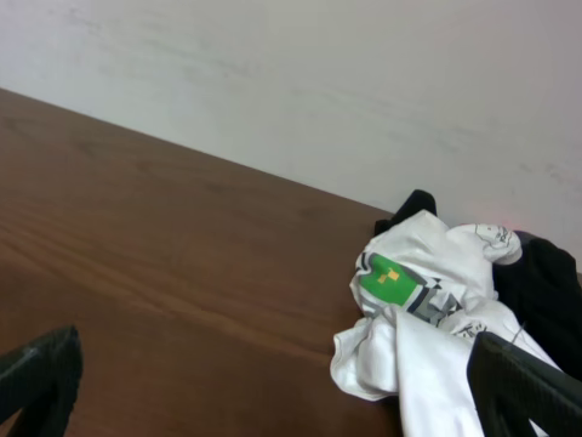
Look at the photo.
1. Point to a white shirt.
(424, 305)
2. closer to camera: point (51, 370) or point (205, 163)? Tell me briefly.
Point (51, 370) is closer to the camera.
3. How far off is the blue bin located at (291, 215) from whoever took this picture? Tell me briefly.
I don't see any blue bin in this image.
